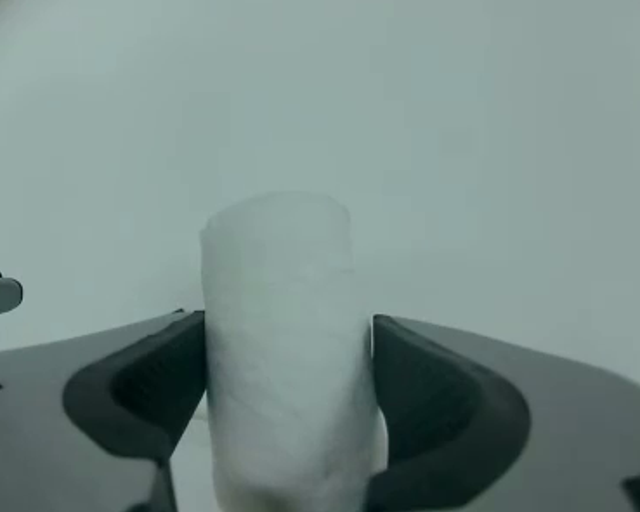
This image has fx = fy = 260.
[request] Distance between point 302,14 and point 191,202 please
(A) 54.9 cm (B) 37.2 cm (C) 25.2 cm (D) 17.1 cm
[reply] (B)
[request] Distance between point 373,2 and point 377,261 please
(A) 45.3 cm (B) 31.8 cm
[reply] (A)
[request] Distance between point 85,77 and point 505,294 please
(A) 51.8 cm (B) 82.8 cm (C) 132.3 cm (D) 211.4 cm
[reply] (B)
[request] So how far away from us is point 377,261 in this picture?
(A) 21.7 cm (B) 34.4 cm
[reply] (B)
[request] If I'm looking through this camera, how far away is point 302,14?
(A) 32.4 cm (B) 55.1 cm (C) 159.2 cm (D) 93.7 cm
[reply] (A)
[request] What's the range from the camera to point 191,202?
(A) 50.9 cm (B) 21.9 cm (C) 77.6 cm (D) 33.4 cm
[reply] (D)
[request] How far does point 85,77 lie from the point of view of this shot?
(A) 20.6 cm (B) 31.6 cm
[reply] (B)
